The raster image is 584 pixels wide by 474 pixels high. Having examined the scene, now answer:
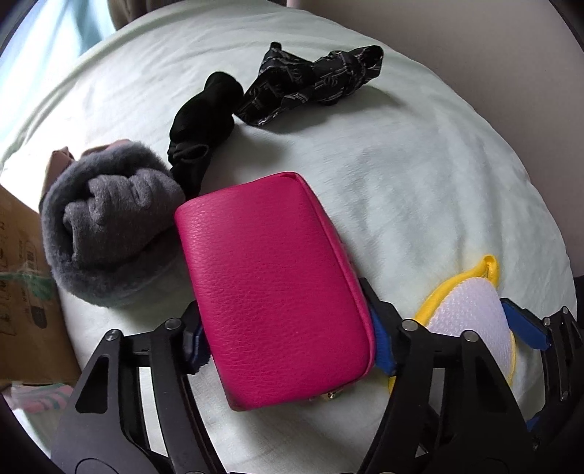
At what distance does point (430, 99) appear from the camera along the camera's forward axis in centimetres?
15.7

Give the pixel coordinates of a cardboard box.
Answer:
[22,292]

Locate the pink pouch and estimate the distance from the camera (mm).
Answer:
(270,288), 75 mm

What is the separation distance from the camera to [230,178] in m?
0.13

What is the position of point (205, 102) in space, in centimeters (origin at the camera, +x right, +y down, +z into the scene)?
(-5.3, -8.1, 11.1)

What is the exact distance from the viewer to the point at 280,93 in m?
0.14

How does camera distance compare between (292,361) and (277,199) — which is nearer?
(292,361)

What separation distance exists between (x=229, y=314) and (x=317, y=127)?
5.06 inches

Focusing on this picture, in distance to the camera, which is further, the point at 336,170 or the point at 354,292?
the point at 336,170

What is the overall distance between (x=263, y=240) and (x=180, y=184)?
7.3 centimetres

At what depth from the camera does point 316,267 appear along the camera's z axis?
0.262ft

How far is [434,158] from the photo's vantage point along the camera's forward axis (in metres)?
0.13

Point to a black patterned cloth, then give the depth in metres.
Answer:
[314, 84], 0.141 metres

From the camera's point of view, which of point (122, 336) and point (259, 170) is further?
point (259, 170)

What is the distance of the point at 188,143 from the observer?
0.11 m

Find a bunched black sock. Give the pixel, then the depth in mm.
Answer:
(201,128), 114 mm

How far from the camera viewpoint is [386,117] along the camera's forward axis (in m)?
0.14

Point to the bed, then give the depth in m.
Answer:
[420,190], 0.123 m

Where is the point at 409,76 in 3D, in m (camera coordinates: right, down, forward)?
(0.127, -0.169, 0.169)

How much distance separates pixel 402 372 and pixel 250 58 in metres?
0.27

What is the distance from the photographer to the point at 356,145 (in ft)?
0.44

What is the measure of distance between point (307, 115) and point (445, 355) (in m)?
0.16
